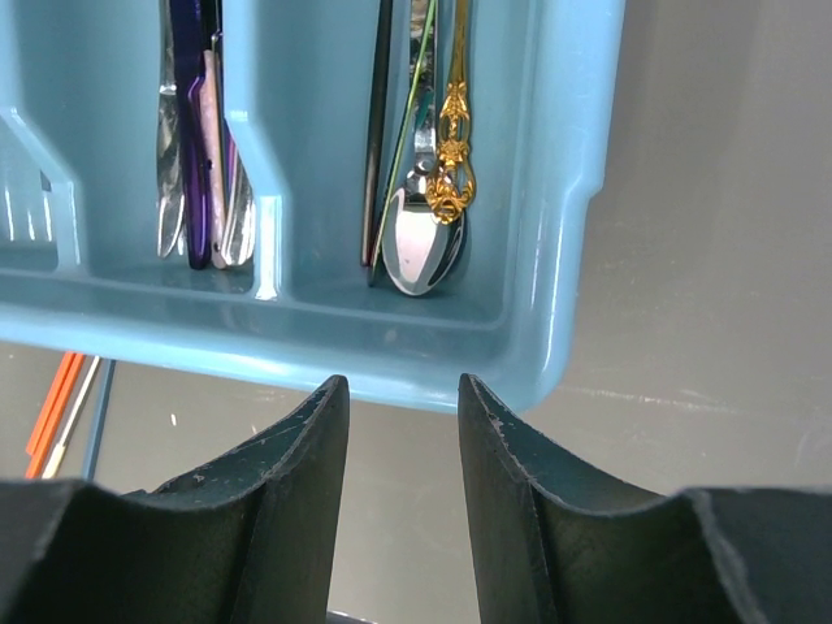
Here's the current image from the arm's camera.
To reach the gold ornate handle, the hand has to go right.
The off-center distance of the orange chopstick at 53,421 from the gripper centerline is 0.26 m to the left.
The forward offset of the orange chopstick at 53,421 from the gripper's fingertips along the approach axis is 0.10 m.
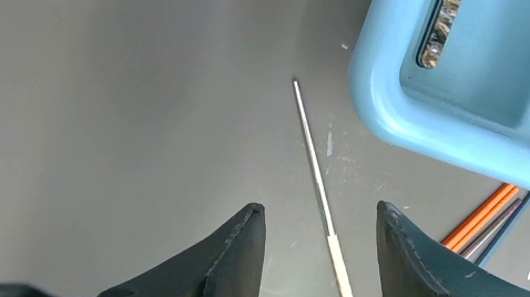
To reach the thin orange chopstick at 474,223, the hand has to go right.
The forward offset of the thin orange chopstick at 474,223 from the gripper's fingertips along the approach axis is 0.09 m.
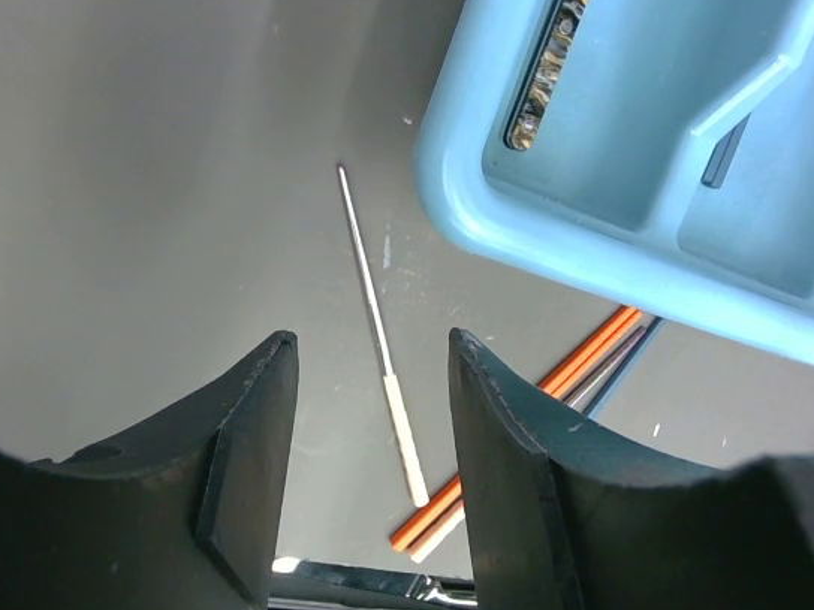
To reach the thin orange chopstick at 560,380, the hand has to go right.
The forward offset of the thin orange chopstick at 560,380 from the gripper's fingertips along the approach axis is 0.08 m.
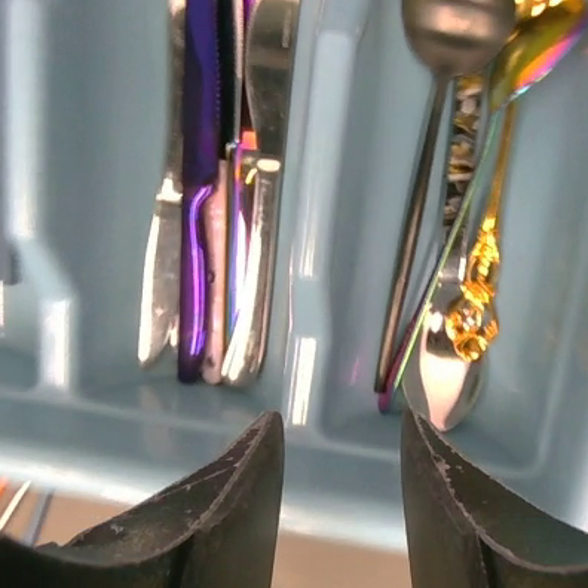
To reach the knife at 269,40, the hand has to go left.
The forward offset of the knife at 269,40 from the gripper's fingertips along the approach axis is 0.21 m.
